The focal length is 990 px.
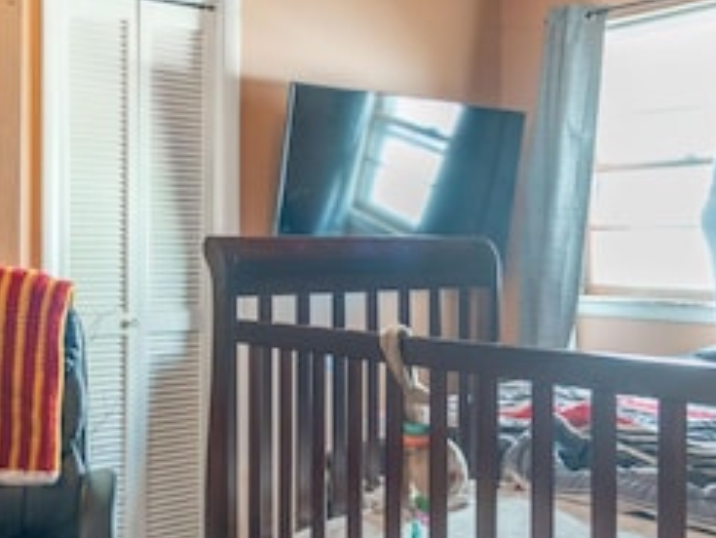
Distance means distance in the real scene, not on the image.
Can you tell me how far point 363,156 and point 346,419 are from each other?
2205 millimetres

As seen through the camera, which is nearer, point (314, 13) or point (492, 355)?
point (492, 355)

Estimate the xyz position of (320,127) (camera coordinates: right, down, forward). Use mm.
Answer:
(-139, -497, 3437)

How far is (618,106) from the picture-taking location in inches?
154

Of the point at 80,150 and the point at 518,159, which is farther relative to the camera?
the point at 518,159

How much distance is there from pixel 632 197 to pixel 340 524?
2558 millimetres

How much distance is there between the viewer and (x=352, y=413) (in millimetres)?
1433

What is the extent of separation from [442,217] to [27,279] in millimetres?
1935

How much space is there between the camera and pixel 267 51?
345 centimetres

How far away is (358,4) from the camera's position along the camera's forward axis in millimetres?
3726

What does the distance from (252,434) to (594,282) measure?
8.67 ft

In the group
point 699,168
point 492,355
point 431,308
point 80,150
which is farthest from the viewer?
point 699,168

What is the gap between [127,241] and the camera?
3.18 m

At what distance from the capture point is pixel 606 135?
13.0 ft

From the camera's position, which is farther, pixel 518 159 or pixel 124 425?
pixel 518 159

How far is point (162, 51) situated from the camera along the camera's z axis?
3241 mm

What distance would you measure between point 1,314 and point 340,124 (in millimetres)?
1634

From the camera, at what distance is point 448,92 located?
13.2ft

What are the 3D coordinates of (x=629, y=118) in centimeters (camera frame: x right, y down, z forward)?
(104, -58, 389)

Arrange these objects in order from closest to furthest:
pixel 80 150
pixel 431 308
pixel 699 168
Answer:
pixel 431 308
pixel 80 150
pixel 699 168

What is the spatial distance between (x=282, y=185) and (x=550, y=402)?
2.31 m

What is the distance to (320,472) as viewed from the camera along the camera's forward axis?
1461 millimetres

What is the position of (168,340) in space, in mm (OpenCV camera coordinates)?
(-649, 241, 3313)
